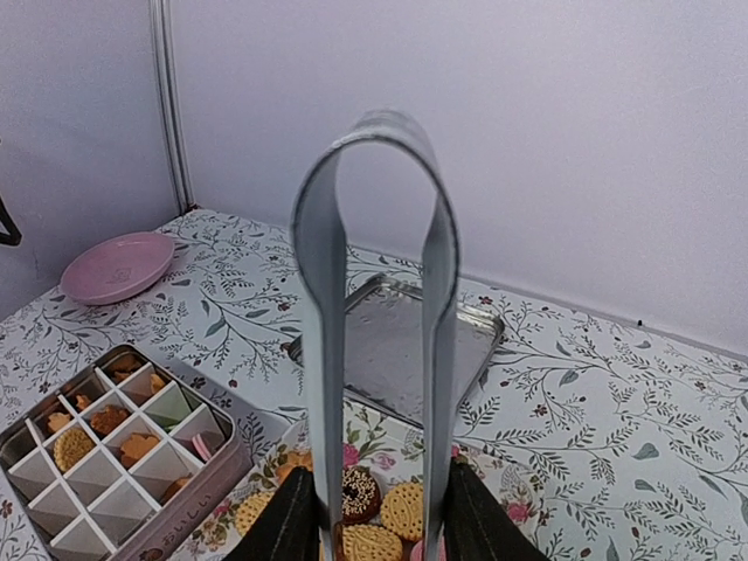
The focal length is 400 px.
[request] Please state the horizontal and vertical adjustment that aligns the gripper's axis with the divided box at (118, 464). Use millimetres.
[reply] 192 left / 137 down
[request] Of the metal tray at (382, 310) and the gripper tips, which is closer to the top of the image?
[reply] the metal tray at (382, 310)
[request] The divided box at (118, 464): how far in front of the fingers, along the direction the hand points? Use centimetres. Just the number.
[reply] 9
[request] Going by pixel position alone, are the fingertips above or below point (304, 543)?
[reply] above
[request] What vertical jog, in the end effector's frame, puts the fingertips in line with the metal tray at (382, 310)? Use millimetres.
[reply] 152 down
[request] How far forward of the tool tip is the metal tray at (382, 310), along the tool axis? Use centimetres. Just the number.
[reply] 35
